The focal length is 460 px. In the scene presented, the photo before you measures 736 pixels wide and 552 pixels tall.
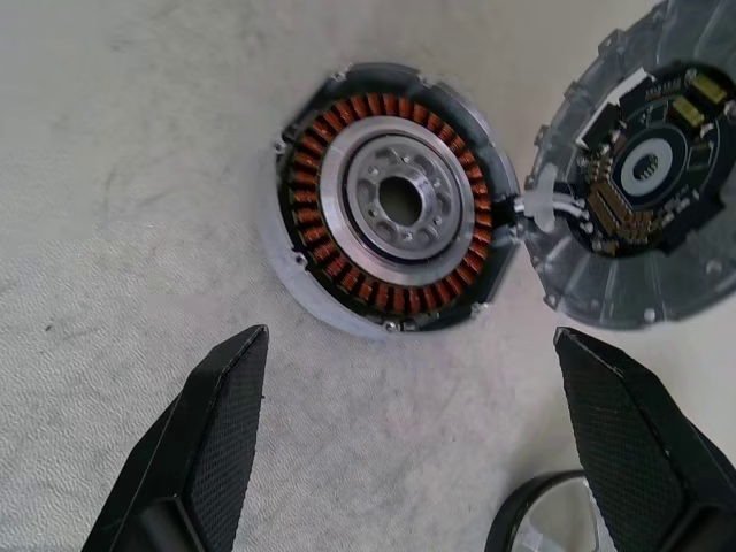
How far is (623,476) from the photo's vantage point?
0.075 meters

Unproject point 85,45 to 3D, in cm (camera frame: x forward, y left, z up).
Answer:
(13.6, 8.3, 6.9)

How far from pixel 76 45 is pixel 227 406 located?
0.125m

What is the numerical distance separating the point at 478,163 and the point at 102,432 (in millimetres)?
147

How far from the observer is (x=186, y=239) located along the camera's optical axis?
13.9cm

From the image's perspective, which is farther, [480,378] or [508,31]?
[508,31]

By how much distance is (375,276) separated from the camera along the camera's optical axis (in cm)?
14.2

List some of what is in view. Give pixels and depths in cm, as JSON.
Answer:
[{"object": "lid", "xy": [638, 173], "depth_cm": 12.4}, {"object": "motor housing", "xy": [392, 212], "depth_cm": 15.5}]

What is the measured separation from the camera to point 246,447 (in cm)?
8.6

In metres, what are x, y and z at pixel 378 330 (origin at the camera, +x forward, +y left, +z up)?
(0.142, -0.005, -0.018)

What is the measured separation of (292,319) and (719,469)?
0.114 meters

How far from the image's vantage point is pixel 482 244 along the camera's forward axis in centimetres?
15.9

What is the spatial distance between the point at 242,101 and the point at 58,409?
108 mm

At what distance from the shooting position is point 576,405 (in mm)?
95

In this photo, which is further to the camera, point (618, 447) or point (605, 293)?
point (605, 293)

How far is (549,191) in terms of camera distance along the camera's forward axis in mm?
146

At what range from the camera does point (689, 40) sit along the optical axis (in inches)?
4.53
